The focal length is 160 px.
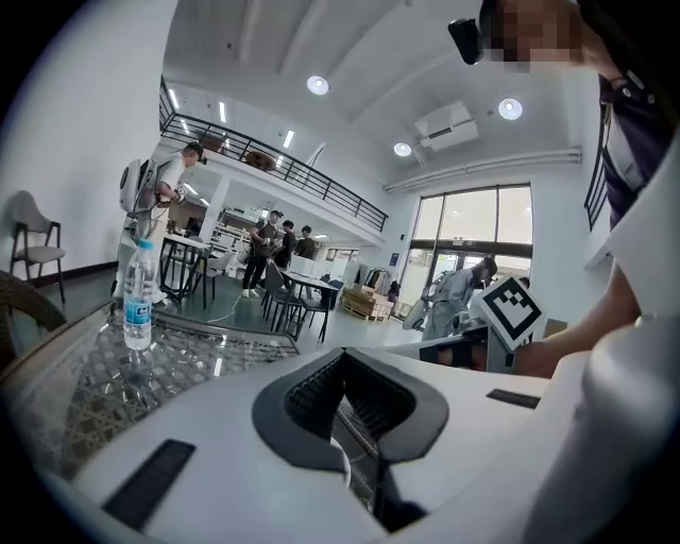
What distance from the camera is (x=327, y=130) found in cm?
362.0

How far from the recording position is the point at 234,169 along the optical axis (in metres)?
2.692

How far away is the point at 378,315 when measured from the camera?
149.41 inches

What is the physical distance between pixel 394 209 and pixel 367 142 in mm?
2308

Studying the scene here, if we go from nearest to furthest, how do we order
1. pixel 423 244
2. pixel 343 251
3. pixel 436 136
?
pixel 436 136 < pixel 423 244 < pixel 343 251

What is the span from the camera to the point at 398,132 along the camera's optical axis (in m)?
3.346

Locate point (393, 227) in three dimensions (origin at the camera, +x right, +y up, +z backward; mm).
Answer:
(1683, 1385, -4913)

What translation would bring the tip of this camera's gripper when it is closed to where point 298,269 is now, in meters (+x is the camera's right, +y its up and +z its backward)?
(-0.561, 0.076, -1.914)

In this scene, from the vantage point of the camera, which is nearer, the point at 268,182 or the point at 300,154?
the point at 268,182

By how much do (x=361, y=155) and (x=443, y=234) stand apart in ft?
10.928

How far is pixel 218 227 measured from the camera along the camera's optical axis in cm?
290.0

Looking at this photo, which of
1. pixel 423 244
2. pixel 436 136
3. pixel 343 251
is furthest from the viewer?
pixel 343 251

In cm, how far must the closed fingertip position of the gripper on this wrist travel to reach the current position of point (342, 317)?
319.8

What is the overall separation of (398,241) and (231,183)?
15.289 feet

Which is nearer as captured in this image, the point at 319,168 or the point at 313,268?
the point at 313,268

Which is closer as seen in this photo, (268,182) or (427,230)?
(268,182)

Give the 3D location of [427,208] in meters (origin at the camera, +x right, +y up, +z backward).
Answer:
(2.578, 1.861, -4.279)

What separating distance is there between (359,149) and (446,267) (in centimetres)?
417.0

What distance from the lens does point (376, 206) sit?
5.077 meters

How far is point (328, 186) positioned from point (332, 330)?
3.678m

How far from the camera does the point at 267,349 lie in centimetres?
40.1

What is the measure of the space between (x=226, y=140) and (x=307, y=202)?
2.645 meters

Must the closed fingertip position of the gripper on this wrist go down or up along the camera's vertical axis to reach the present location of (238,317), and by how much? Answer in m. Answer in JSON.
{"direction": "down", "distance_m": 0.493}

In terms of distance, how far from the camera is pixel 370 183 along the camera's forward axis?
492.0 cm

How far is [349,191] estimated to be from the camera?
14.108 ft

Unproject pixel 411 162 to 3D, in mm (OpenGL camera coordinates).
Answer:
(2211, 3424, -4231)

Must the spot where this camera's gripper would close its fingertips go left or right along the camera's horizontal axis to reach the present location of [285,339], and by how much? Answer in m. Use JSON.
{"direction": "left", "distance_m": 0.189}
